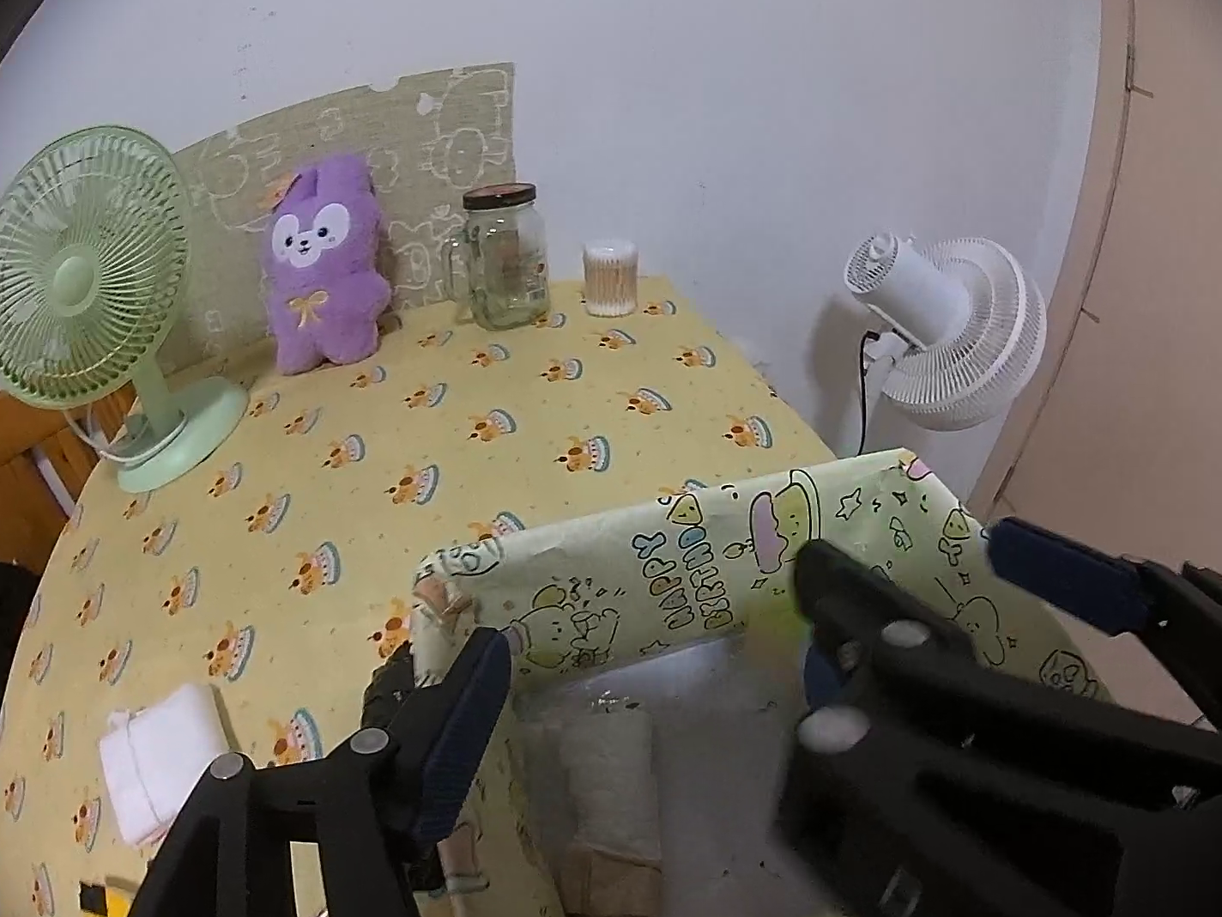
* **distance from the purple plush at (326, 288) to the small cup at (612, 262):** 29 centimetres
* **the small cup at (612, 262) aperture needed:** 5 centimetres
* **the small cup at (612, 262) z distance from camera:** 49 centimetres
